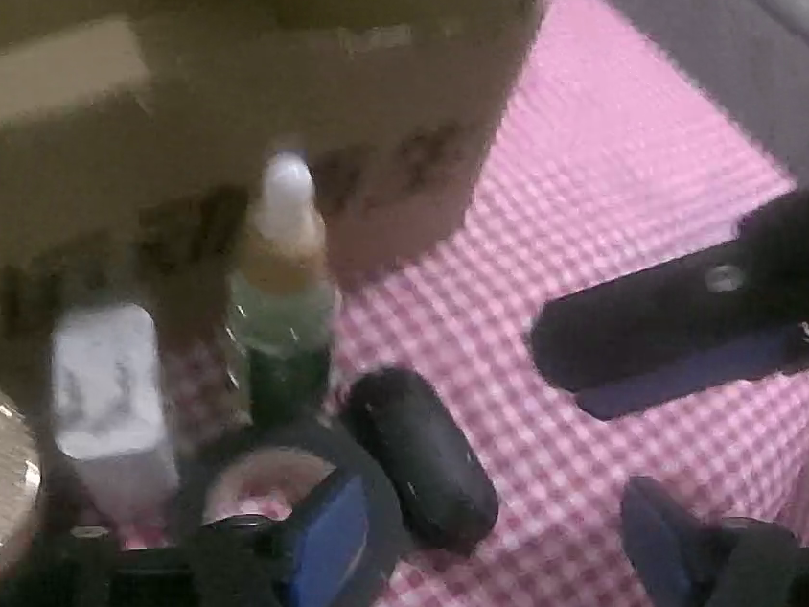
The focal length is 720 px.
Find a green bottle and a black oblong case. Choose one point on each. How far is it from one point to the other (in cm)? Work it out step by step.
Green bottle: at (287, 303), depth ≈ 16.9 cm
Black oblong case: at (421, 456), depth ≈ 16.2 cm
Gap in the image plane ≈ 4.8 cm
Depth gap = 16.9 - 16.2 = 0.7 cm
Distance = √(gap in the image plane² + depth gap²) = √(4.8² + 0.7²) = 4.9 cm
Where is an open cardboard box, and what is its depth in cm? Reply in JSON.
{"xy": [128, 6], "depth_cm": 30.3}
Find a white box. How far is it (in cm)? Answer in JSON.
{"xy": [109, 399], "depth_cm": 15.6}
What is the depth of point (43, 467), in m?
0.149
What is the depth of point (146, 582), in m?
0.085
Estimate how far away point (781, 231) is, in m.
0.110
